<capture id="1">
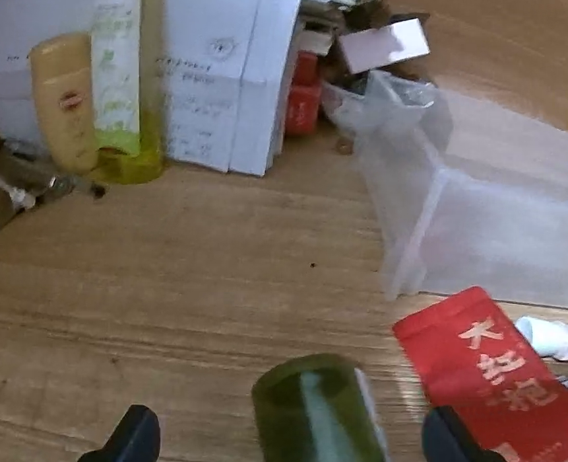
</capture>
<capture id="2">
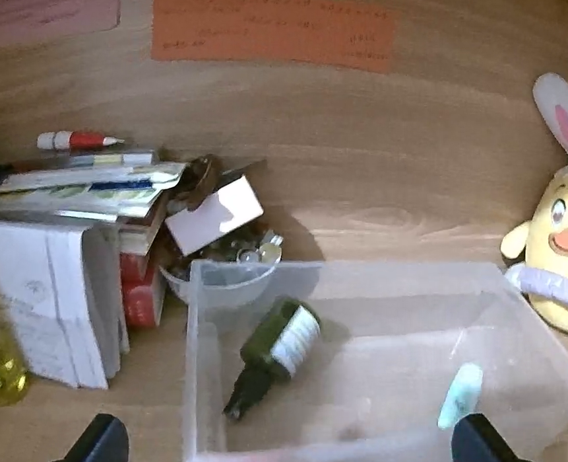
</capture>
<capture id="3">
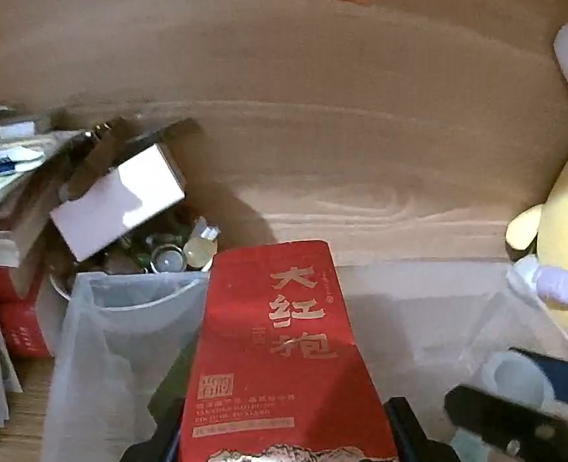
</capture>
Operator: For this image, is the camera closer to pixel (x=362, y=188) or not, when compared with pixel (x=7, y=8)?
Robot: No
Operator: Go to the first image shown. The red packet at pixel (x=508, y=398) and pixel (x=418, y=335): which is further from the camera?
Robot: Farther: pixel (x=418, y=335)
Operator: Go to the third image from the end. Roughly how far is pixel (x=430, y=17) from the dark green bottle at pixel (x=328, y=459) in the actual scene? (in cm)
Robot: 40.6 centimeters
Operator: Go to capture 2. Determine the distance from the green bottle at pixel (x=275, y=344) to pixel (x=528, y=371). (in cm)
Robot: Straight line: 20.3 centimeters.
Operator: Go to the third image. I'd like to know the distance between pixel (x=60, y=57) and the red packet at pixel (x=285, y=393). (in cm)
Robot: About 25.0 centimeters apart.
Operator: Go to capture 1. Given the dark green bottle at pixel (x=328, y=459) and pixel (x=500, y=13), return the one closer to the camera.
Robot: The dark green bottle at pixel (x=328, y=459).
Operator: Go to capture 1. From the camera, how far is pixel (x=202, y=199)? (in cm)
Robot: It's roughly 25.9 centimeters from the lens.
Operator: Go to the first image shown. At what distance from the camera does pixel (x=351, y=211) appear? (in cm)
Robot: I'd say 27.0 centimeters.
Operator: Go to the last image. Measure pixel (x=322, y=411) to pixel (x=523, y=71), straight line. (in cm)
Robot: approx 32.1 centimeters
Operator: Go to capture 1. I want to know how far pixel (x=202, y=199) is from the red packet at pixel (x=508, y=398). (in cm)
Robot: Just about 20.9 centimeters.
